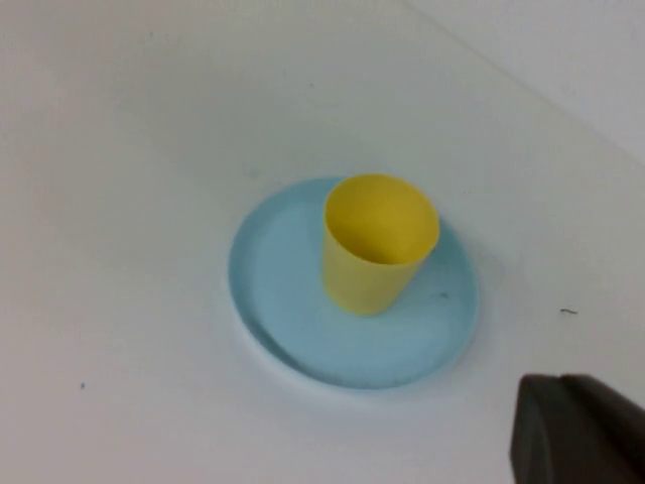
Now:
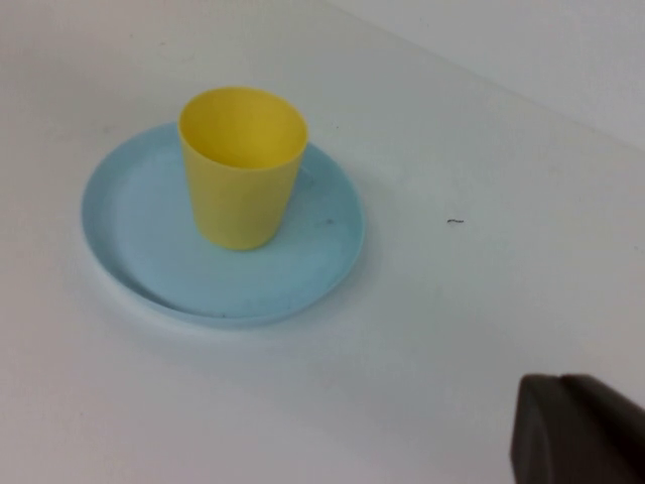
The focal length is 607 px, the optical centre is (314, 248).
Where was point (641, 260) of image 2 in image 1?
out of view
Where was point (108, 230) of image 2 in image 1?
[248, 282]
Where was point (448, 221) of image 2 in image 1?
[561, 310]
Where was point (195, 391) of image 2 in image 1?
[307, 447]
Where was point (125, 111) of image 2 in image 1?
[272, 161]
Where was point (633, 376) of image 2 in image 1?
out of view
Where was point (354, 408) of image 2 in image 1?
out of view
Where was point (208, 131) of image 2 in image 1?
[347, 212]
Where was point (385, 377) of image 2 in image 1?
[477, 462]
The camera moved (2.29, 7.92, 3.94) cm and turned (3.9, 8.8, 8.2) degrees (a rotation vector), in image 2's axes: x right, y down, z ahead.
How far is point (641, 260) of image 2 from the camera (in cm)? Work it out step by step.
In image 1: out of view, so can't triangulate
Estimated depth ≈ 46.5 cm
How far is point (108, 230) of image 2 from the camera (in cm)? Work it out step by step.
In image 1: (248, 282)
Lens distortion: small
Without the rotation = (248, 282) rotated by (-3.9, -8.8, -8.2) degrees = (160, 341)
Shift in y = 341 − 230 = 111 px
Pixels from centre = 341 − 248 = 93 px
Depth = (focal length × move down − pixels from centre × move ahead) / shift = (607 × 7.92 − 93 × 3.94) / 111 = (4807.44 − 366.42) / 111 = 4441.02 / 111 = 40.0 cm
